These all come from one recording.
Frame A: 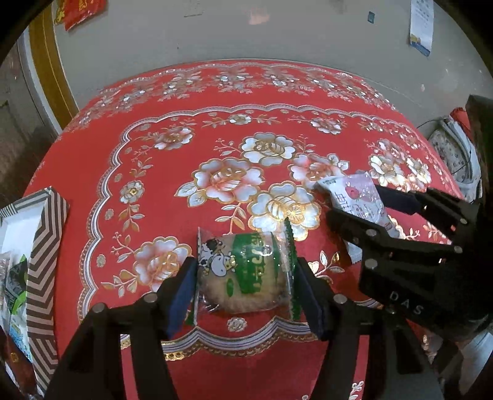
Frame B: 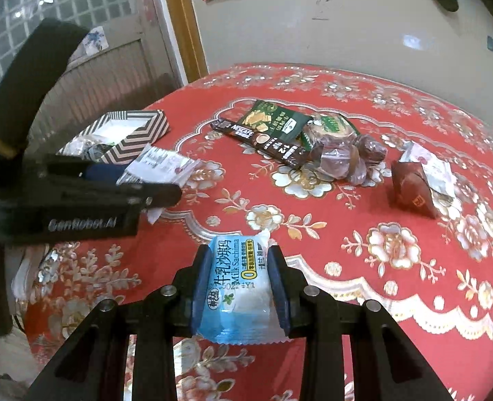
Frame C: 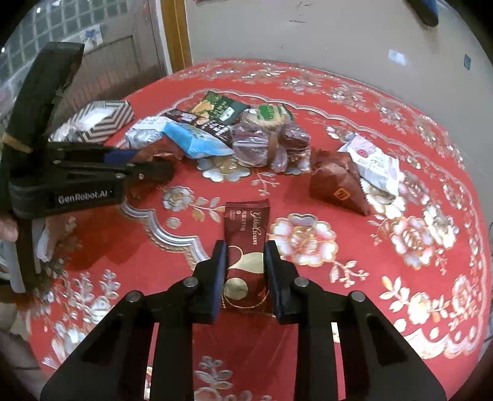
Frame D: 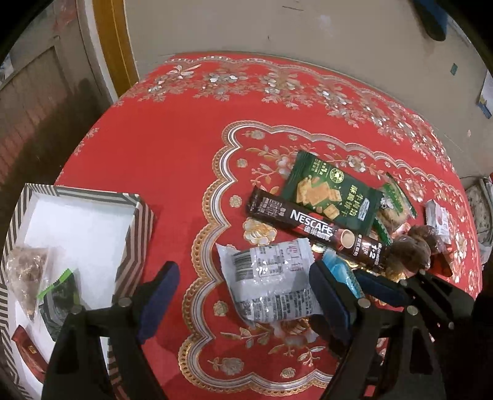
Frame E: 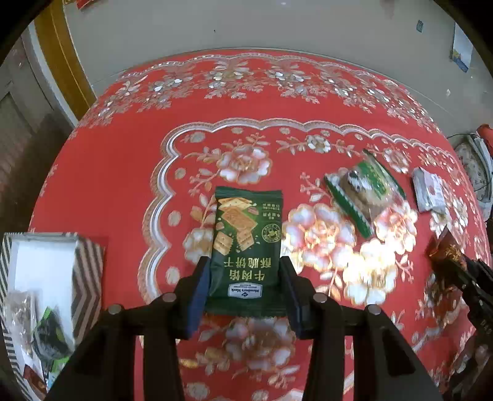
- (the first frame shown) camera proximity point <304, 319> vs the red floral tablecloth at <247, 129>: point <304, 319>
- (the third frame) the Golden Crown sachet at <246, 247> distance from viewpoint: 121 mm
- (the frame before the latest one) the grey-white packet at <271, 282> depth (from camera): 115 mm
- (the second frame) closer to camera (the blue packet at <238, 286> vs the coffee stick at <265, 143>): the blue packet
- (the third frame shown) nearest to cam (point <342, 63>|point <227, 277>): point <227, 277>
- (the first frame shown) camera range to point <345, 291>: 117 mm
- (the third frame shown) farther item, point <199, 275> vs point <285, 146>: point <285, 146>
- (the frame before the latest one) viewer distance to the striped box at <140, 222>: 123 mm
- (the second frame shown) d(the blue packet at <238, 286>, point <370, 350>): 68 mm
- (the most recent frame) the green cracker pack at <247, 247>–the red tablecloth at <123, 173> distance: 149 mm
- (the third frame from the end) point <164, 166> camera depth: 159 mm
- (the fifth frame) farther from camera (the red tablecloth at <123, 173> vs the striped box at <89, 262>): the red tablecloth
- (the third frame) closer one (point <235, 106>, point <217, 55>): point <235, 106>
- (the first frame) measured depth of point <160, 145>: 192 mm
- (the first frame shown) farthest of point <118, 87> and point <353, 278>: point <118, 87>
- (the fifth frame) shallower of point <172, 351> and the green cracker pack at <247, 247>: point <172, 351>
